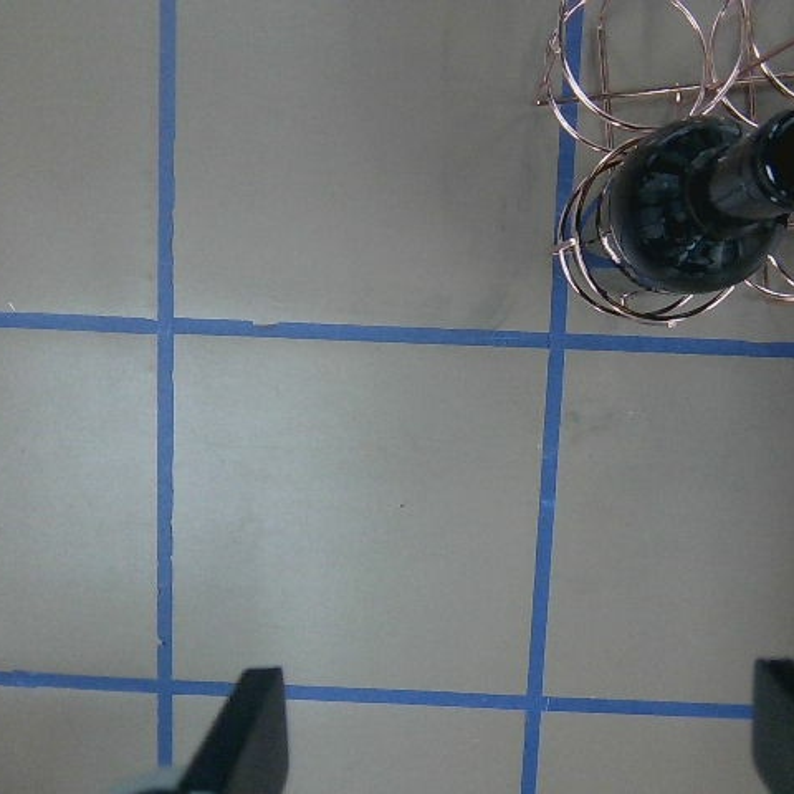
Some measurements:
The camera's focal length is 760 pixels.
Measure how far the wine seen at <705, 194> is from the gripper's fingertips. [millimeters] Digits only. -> 189
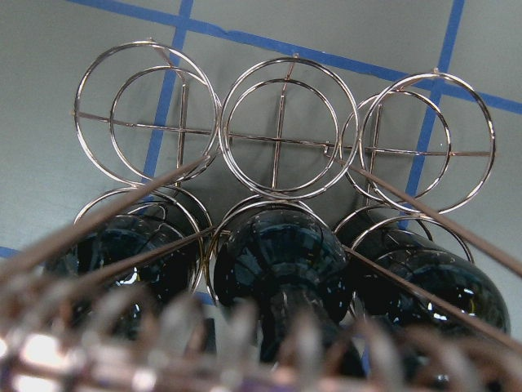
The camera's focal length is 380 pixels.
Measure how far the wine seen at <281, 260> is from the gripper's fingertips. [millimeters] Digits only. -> 31
